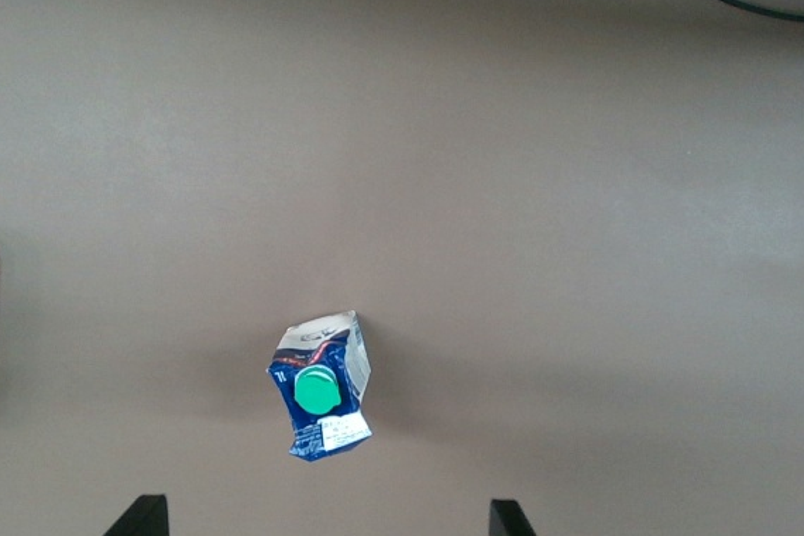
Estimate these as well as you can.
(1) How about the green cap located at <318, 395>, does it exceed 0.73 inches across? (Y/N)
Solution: Y
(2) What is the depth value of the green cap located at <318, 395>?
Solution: 15.3 inches
